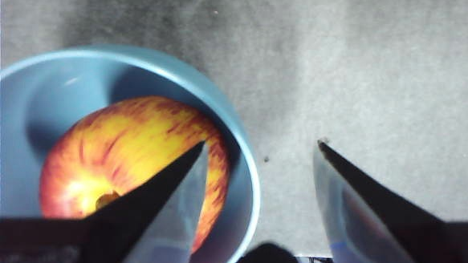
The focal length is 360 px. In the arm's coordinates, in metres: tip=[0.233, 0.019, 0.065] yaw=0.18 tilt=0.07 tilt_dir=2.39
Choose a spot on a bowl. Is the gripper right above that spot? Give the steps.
Bowl: pixel (48, 90)
Where the gripper would land: (267, 93)
Offset right in the picture ≈ -0.101 m
Offset up in the picture ≈ 0.007 m
Picture right, in the arm's axes = (cos(yaw), sin(yaw)) = (cos(0.18), sin(0.18)) = (0.984, 0.179)
Picture up, in the arm's axes = (-sin(yaw), cos(yaw)) = (-0.179, 0.984)
Move = offset right × picture right + offset up × picture up = -0.101 × (0.984, 0.179) + 0.007 × (-0.179, 0.984) = (-0.101, -0.011) m
Target = tip + move = (0.233, 0.019) + (-0.101, -0.011) = (0.132, 0.008) m
Length of the move = √((-0.101)² + (-0.011)²) = 0.102 m
Lined up (within 0.02 m)? 0.102 ≥ 0.02, so no
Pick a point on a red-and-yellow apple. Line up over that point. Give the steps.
Red-and-yellow apple: pixel (121, 146)
Where the gripper would land: (267, 93)
Offset right in the picture ≈ -0.052 m
Offset up in the picture ≈ 0.000 m
Picture right, in the arm's axes = (cos(yaw), sin(yaw)) = (cos(0.18), sin(0.18)) = (0.984, 0.179)
Picture up, in the arm's axes = (-sin(yaw), cos(yaw)) = (-0.179, 0.984)
Move = offset right × picture right + offset up × picture up = -0.052 × (0.984, 0.179) + 0.000 × (-0.179, 0.984) = (-0.051, -0.009) m
Target = tip + move = (0.233, 0.019) + (-0.051, -0.009) = (0.182, 0.010) m
Length of the move = √((-0.051)² + (-0.009)²) = 0.052 m
Lined up to begin with (within 0.02 m)? 0.052 ≥ 0.02, so no
